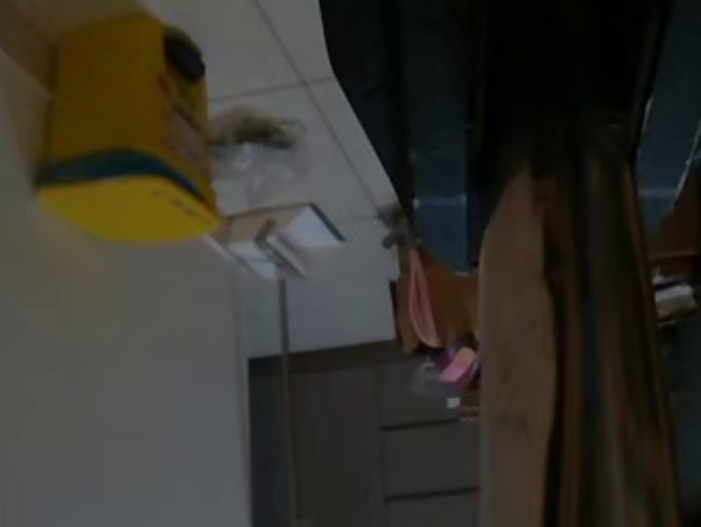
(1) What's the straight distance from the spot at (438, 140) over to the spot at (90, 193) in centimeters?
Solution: 101.1 cm
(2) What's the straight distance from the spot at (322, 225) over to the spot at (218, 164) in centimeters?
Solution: 35.8 cm
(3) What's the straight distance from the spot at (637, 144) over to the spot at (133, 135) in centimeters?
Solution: 99.9 cm
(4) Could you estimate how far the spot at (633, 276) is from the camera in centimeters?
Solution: 6.5 cm
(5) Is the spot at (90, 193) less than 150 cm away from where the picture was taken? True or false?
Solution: true
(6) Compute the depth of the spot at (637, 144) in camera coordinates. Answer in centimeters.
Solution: 7.5 cm
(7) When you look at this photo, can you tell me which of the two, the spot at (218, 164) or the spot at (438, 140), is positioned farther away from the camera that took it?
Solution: the spot at (218, 164)
